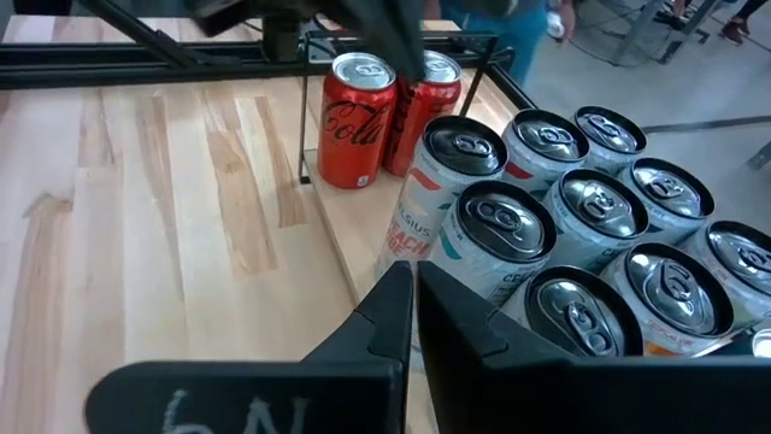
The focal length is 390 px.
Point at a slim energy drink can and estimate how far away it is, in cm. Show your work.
Pixel: (547, 144)
Edge pixels: (504, 133), (569, 169)
Size in pixels = sqrt((569 - 504)^2 + (169 - 133)^2) = 74 px
Actual size ≈ 4.7 cm
Depth = focal length * actual size / size in pixels = 390 * 4.7 / 74 = 24.8 cm
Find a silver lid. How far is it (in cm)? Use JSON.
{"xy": [363, 70], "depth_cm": 32.9}
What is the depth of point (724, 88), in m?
3.014
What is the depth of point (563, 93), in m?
2.464
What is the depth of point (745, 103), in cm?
289.8
